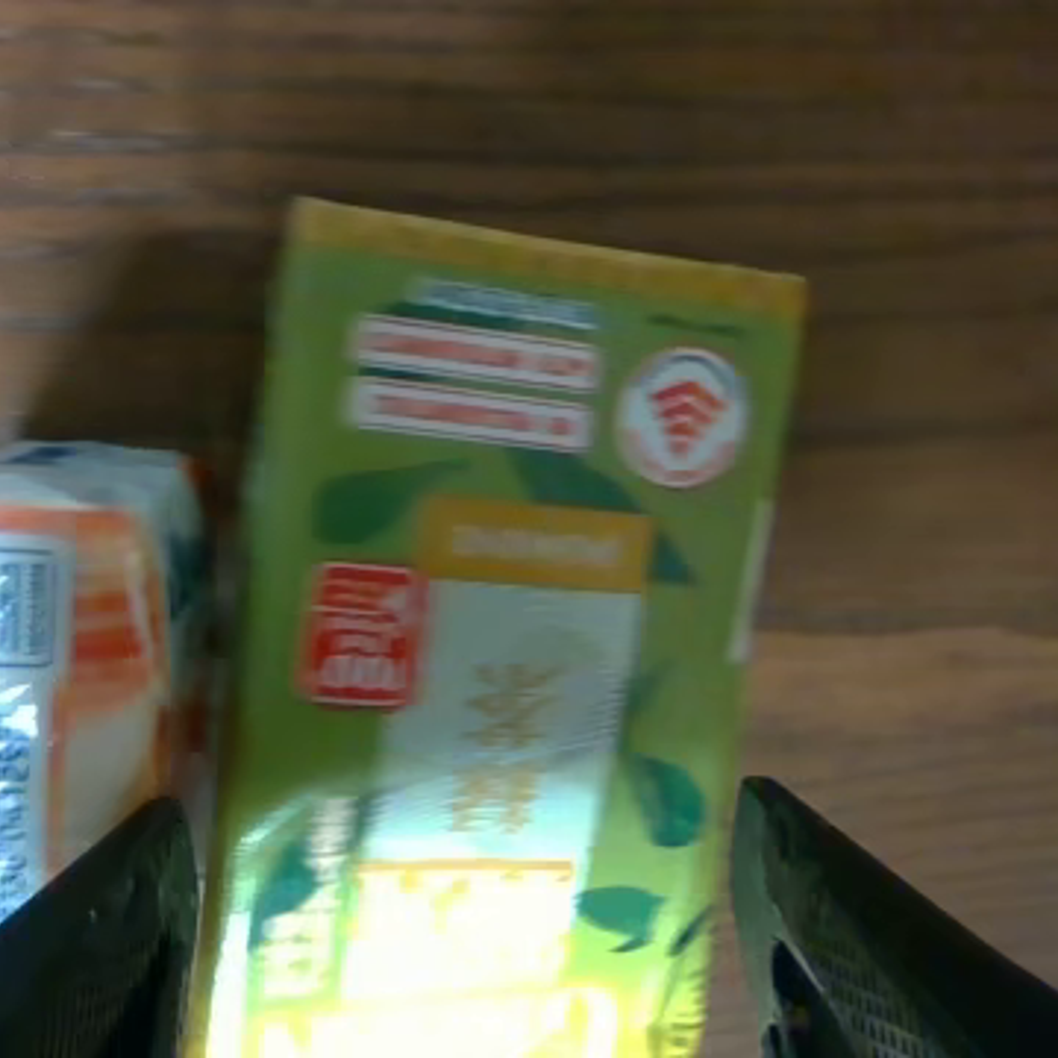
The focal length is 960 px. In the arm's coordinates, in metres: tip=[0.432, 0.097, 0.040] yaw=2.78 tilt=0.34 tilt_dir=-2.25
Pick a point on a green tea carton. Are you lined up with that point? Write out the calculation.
Green tea carton: pixel (527, 401)
Going straight down, the gripper lands at: (433, 838)
Gap right in the image ≈ 0.008 m
Gap up in the image ≈ 0.047 m
Image right, in the arm's axes = (cos(yaw), sin(yaw)) = (cos(2.78), sin(2.78)) = (-0.935, 0.354)
Image up, in the arm's axes = (-sin(yaw), cos(yaw)) = (-0.354, -0.935)
Move = gap right · image right + gap up · image up = 0.008 · (-0.935, 0.354) + 0.047 · (-0.354, -0.935) = (-0.024, -0.041) m
Target = tip + move = (0.432, 0.097) + (-0.024, -0.041) = (0.408, 0.056) m
Length of the move = √((-0.024)² + (-0.041)²) = 0.048 m
Lined up (within 0.02 m)? 0.048 ≥ 0.02, so no
